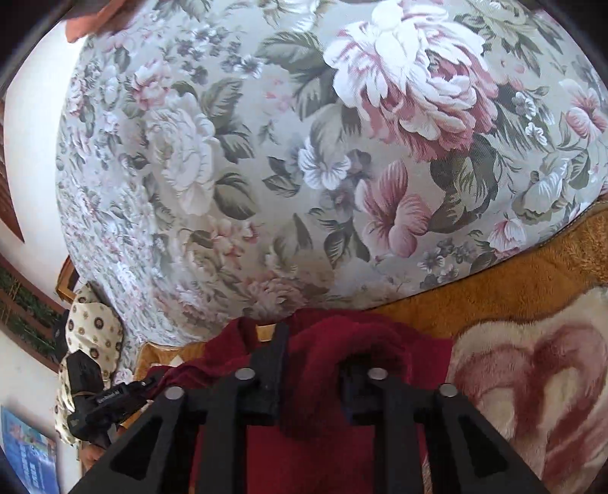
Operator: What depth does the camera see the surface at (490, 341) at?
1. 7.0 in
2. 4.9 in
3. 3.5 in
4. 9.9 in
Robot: 2
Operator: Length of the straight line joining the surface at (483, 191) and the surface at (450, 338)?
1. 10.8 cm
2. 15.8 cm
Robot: 1
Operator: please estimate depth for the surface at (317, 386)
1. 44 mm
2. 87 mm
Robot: 2
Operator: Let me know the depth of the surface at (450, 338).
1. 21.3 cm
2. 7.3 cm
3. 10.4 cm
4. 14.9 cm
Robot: 4
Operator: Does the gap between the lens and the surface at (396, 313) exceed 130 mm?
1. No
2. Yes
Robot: 2
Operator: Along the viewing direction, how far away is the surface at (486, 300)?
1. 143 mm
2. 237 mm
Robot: 1
